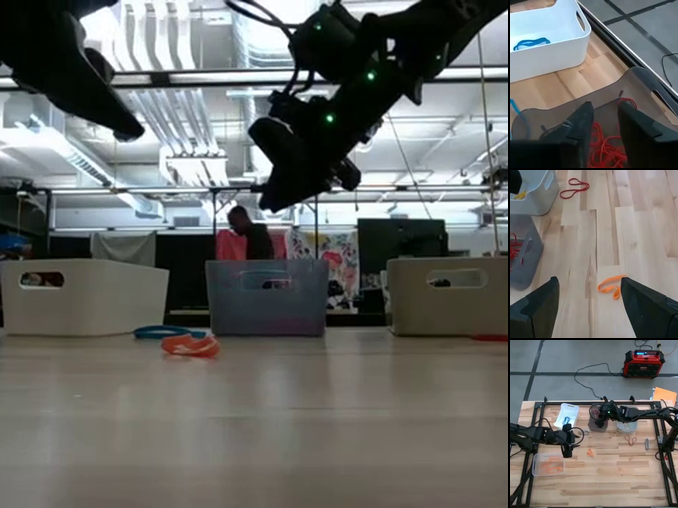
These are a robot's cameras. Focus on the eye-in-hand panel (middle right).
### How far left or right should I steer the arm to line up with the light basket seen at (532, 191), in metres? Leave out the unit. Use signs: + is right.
-0.107

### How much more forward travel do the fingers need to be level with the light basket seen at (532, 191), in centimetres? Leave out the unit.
26.8

